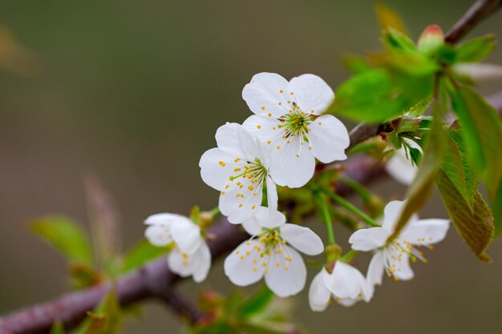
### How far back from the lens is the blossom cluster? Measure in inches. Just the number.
8.6

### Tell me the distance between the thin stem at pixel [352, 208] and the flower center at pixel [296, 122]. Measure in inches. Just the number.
1.3

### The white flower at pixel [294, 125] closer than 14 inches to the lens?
yes

